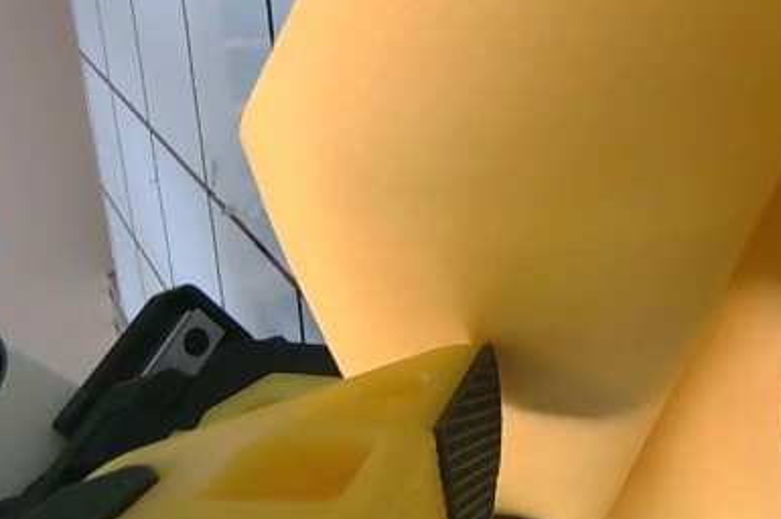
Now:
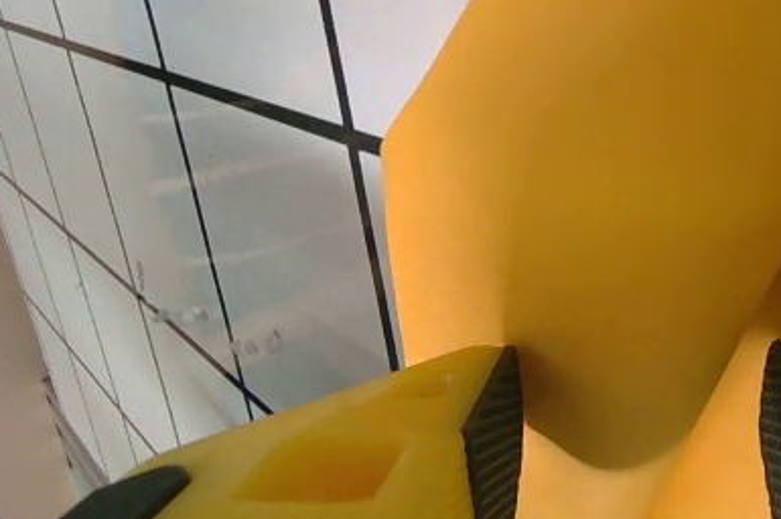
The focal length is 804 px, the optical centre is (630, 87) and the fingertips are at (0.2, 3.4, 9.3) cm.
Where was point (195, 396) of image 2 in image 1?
[248, 294]
